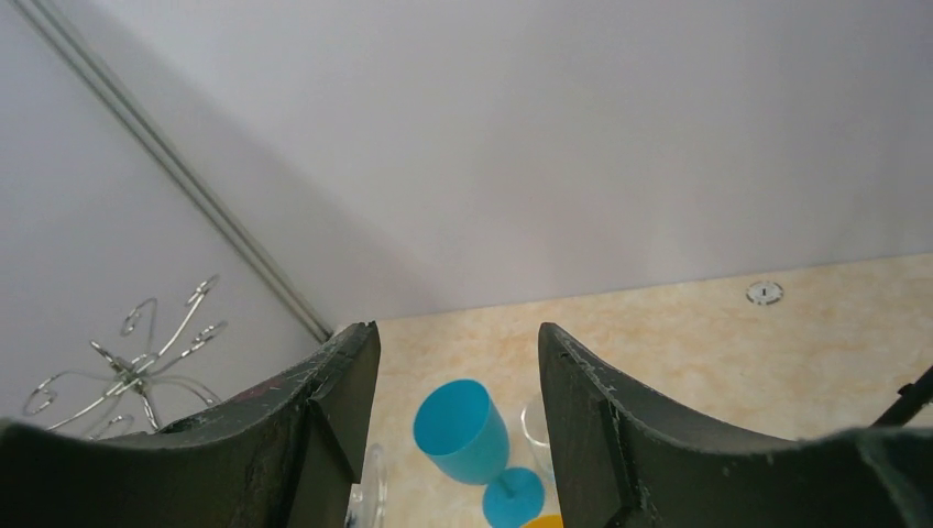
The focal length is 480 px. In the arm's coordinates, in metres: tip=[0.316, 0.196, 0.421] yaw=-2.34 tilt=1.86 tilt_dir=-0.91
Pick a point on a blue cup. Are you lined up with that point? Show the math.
Blue cup: pixel (454, 418)
Where the gripper would land if lowered vertically: below the picture
Offset right in the picture ≈ -0.132 m
Offset up in the picture ≈ 0.220 m
Picture right, in the arm's axes = (cos(yaw), sin(yaw)) = (cos(-2.34), sin(-2.34)) = (-0.696, -0.718)
Picture up, in the arm's axes = (-sin(yaw), cos(yaw)) = (0.718, -0.696)
Move = offset right * picture right + offset up * picture up = -0.132 * (-0.696, -0.718) + 0.220 * (0.718, -0.696) = (0.250, -0.058) m
New position = tip + move = (0.316, 0.196) + (0.250, -0.058) = (0.566, 0.138) m
Distance to move = sqrt(0.250^2 + (-0.058)^2) = 0.257 m
Lined up (within 0.02 m)? 0.257 >= 0.02, so no
